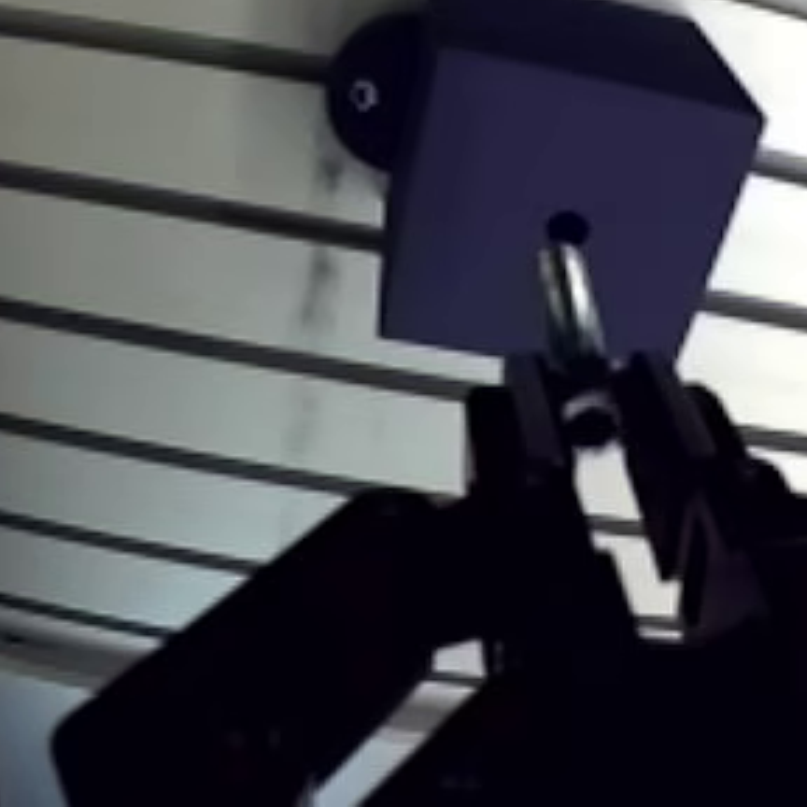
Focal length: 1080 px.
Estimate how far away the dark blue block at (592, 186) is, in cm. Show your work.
Real size ≈ 7.6 cm
Endpoints: (403, 148), (730, 215)
Size in pixels = √((730 - 403)² + (215 - 148)²) = 334 px
Distance from the camera = focal length · real size / size in pixels = 1080 · 7.6 / 334 = 24.6 cm
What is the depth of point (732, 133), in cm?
22.7
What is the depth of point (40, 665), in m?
0.427
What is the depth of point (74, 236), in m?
0.327
